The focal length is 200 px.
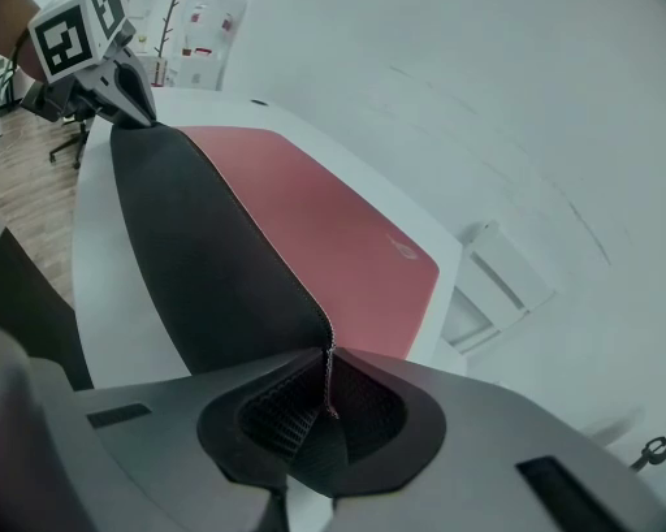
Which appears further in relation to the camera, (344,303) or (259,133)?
(259,133)

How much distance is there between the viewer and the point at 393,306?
0.189m

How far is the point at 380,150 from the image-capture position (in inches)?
23.99

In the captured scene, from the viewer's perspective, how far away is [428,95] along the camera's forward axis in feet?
1.459

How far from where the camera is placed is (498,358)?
2.141 ft

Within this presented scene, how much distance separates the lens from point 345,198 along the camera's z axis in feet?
0.957

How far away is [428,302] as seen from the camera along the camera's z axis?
220 millimetres

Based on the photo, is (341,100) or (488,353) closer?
(341,100)

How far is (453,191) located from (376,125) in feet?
1.139

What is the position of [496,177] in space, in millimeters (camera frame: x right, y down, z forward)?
(494, -258, 452)

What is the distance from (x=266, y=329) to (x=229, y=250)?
6.1cm

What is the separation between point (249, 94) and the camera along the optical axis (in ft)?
2.574

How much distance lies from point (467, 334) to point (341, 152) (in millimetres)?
832

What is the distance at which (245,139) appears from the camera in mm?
284

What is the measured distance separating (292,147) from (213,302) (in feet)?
1.110

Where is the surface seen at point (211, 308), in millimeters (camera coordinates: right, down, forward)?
(-82, 30, 121)

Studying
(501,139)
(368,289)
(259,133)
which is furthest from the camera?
(501,139)

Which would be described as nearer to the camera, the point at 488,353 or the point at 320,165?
the point at 320,165

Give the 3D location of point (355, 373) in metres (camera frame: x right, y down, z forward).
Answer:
(0.010, 0.050, 0.086)

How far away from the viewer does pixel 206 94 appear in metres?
0.415

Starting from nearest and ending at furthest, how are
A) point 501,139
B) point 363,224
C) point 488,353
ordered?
point 363,224 → point 501,139 → point 488,353

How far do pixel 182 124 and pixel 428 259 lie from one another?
0.486 metres

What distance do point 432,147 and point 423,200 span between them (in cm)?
17.9
